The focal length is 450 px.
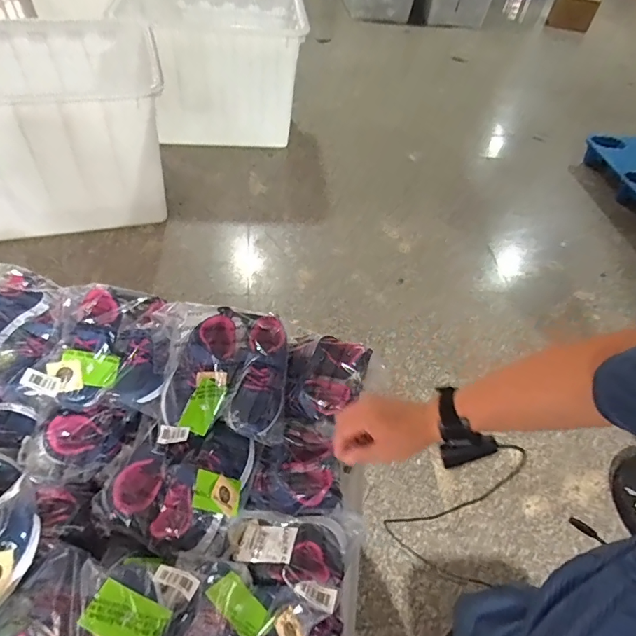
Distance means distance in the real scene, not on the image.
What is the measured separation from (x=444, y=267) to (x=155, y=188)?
137.8cm

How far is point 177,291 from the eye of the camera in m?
1.85

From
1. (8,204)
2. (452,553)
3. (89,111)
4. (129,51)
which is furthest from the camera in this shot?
(129,51)

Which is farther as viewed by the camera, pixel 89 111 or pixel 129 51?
pixel 129 51

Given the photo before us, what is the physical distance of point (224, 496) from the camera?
62.5 centimetres

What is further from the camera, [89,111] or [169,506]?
[89,111]

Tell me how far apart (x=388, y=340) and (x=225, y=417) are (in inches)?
49.20

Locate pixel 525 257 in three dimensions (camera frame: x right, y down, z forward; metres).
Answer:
(1.098, -0.320, 2.357)

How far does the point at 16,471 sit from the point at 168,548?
0.895 ft

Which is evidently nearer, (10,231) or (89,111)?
(89,111)

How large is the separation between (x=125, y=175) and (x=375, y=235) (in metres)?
1.16

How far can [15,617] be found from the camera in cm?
45.3

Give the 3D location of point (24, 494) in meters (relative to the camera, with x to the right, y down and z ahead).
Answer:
(-0.356, 0.214, 0.540)

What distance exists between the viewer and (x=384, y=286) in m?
2.01

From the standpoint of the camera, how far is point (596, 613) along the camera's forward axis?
1.081ft

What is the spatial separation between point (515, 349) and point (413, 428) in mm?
1612

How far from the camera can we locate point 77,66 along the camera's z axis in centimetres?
199.3

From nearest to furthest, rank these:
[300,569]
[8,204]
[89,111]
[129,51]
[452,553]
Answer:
[300,569] → [452,553] → [89,111] → [8,204] → [129,51]

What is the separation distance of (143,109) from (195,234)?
0.62 meters

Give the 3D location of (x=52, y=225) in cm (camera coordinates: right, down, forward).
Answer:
(-113.5, -39.7, 190.8)

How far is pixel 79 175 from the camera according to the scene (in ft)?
5.91

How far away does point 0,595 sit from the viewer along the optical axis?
485 mm

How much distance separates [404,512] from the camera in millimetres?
1375
